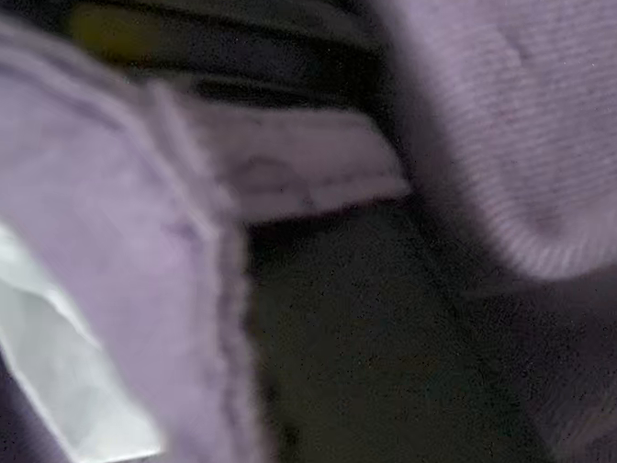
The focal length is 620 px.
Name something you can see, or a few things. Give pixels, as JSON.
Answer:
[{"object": "white label", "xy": [41, 328]}]

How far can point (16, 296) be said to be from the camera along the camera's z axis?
133 millimetres

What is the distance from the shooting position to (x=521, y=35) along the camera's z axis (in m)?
0.095

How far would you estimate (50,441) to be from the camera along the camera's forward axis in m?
0.152

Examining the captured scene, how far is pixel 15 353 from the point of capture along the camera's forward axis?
136 mm

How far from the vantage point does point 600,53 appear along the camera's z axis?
0.092 meters

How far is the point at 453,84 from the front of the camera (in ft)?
0.324
